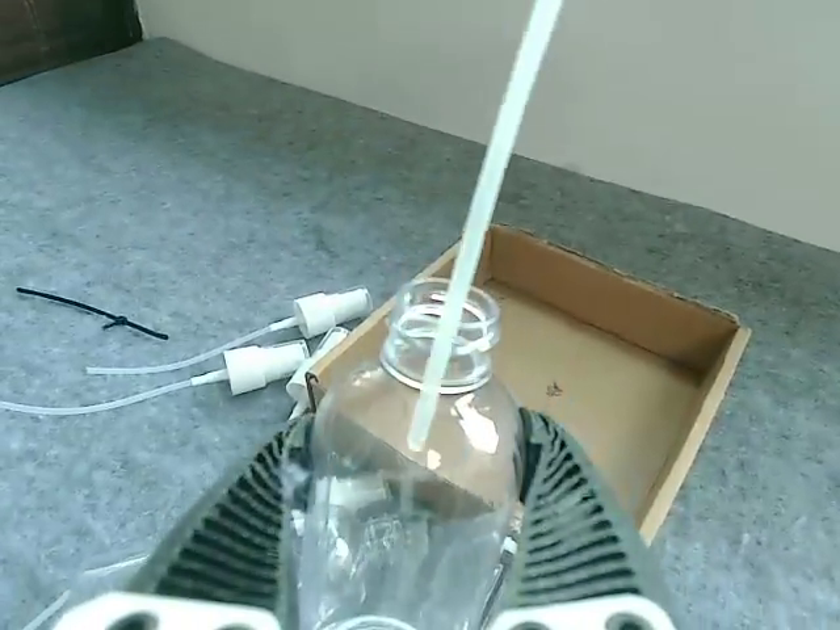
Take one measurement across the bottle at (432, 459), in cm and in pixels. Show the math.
True size ≈ 4.0 cm
Opposite edges: (309, 448), (520, 467)
Size in pixels = √((520 - 309)² + (467 - 448)²) = 212 px
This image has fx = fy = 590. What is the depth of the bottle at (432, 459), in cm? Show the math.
Depth = focal length × true size / size in pixels = 590 × 4.0 / 212 = 11.1 cm
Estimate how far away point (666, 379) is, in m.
0.316
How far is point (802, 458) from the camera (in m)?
0.285
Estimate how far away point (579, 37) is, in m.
0.420
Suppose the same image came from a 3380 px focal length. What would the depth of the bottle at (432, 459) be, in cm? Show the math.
Depth = focal length × true size / size in pixels = 3380 × 4.0 / 212 = 63.8 cm
